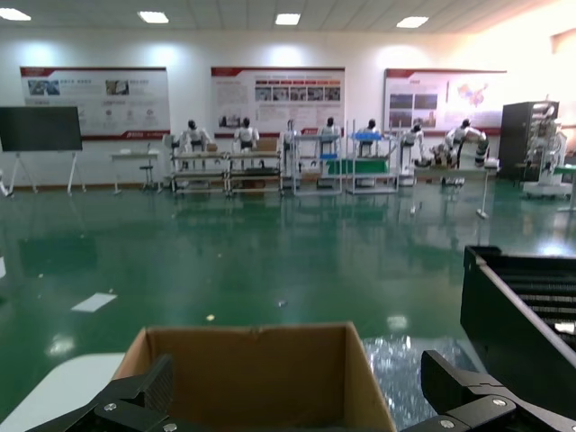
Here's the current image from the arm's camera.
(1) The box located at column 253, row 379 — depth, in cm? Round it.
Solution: ~42cm
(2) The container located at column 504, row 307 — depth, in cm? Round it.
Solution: ~48cm
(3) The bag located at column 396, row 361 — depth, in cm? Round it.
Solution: ~59cm
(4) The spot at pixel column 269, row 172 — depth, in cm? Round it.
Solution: ~731cm
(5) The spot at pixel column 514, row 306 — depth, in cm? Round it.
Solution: ~45cm
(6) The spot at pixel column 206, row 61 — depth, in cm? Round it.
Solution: ~755cm
